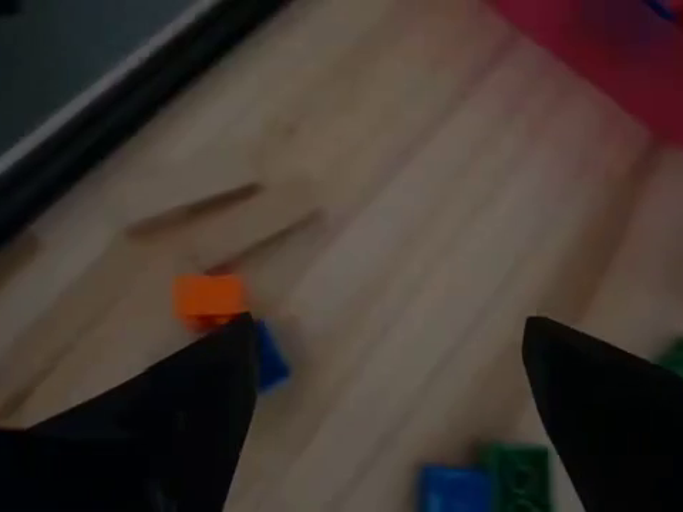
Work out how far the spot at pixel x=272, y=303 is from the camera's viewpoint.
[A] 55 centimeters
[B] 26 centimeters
[B] 26 centimeters
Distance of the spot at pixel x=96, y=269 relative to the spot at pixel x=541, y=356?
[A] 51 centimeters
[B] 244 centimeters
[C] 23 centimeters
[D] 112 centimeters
[C] 23 centimeters
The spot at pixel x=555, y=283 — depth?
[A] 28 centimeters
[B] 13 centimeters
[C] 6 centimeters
[A] 28 centimeters
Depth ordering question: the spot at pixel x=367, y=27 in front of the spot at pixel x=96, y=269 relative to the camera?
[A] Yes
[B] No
[B] No
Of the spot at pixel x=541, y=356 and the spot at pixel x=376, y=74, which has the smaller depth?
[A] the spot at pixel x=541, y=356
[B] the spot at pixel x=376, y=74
[A] the spot at pixel x=541, y=356
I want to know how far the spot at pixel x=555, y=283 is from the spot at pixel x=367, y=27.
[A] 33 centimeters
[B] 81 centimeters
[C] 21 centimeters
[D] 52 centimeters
[C] 21 centimeters
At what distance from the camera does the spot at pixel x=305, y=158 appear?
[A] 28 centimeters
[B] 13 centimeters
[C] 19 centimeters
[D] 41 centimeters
[A] 28 centimeters
